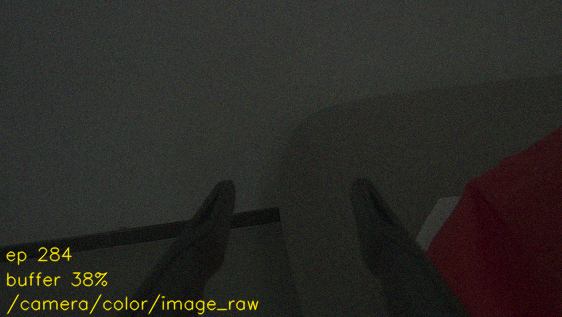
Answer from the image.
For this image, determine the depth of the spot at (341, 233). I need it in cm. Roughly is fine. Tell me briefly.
Maybe 26 centimeters.
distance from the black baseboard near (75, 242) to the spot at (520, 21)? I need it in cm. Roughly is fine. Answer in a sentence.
It's about 96 centimeters.
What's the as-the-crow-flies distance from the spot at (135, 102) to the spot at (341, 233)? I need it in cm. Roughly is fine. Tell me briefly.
roughly 40 centimeters
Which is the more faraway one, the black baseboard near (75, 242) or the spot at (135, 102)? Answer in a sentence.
It would be the black baseboard near (75, 242).
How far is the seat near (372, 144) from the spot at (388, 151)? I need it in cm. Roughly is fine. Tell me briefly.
Looks like 2 centimeters.
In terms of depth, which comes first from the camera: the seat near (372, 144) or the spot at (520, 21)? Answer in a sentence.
The seat near (372, 144) is closest.
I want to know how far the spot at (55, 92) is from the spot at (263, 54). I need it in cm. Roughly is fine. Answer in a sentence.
My estimate is 33 centimeters.
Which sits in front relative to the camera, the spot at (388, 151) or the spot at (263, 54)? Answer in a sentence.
The spot at (388, 151) is closer to the camera.
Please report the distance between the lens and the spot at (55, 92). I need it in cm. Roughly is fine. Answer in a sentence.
It's about 45 centimeters away.
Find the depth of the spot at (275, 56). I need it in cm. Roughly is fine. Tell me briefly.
Maybe 47 centimeters.
